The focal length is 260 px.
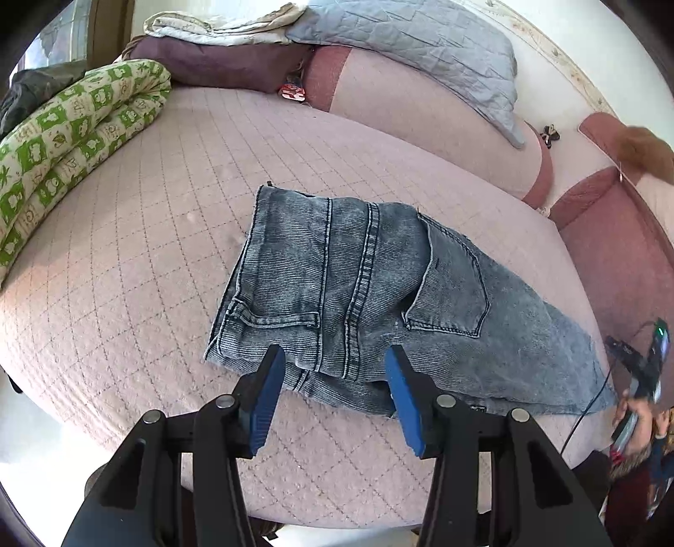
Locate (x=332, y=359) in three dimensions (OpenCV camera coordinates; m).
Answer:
(-0.003, 0.049, 0.161)

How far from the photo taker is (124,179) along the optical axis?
240mm

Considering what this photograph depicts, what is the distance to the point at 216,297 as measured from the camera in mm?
203

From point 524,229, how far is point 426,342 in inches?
19.81

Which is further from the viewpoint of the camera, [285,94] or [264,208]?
[285,94]

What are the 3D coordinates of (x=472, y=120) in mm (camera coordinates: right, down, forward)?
(348, -414, 496)

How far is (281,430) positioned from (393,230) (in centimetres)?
18.9

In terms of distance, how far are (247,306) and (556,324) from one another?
16.24 inches

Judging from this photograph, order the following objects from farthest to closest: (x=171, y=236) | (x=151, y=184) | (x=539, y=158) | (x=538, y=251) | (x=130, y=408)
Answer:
(x=539, y=158) → (x=538, y=251) → (x=151, y=184) → (x=171, y=236) → (x=130, y=408)

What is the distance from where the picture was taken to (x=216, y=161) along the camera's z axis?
0.986ft

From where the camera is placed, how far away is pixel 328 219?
0.703 feet

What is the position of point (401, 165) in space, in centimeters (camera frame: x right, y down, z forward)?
(12.3, -22.0, 44.1)

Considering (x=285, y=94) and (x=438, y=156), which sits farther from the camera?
(x=438, y=156)

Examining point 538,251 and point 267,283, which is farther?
point 538,251

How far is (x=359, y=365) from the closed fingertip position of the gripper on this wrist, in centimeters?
4.5

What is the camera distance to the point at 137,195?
233 millimetres

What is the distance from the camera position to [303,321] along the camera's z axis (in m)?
0.172

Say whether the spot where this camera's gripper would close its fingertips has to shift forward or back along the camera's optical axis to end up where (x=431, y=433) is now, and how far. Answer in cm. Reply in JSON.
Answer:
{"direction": "back", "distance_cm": 6.7}

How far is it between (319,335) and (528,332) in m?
0.280

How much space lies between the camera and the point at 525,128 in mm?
516

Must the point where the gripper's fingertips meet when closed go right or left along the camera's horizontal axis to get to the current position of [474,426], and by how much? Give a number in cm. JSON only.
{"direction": "right", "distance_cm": 4.2}

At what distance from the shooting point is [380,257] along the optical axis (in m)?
0.213

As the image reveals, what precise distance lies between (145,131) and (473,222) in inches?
24.25

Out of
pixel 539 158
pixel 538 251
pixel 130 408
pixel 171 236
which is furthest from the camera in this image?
pixel 539 158

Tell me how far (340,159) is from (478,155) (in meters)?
0.432

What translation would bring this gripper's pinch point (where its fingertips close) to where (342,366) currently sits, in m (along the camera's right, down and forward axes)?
(0.004, 0.020, 0.032)

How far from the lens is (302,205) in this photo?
214 mm
